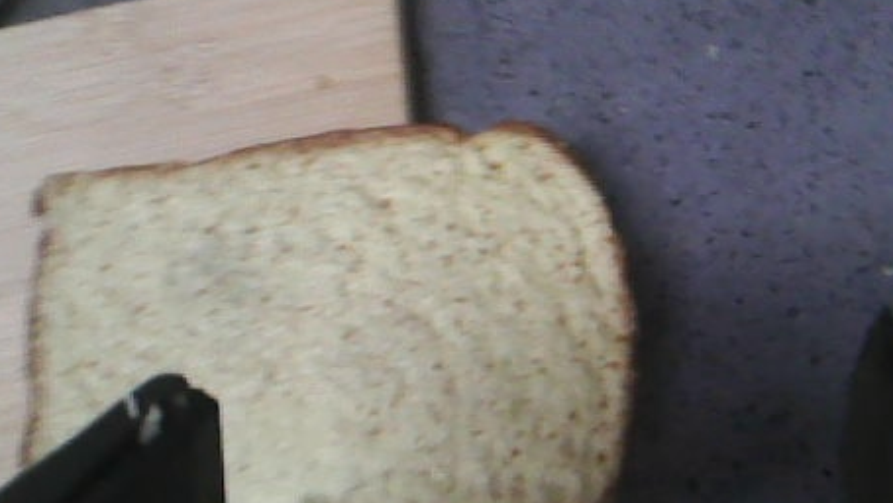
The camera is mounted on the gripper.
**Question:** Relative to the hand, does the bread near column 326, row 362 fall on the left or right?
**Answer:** left

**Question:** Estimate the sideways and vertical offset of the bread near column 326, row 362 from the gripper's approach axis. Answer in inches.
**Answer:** 1.8 inches left; 2.0 inches down

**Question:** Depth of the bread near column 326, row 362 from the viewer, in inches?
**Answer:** 8.9 inches

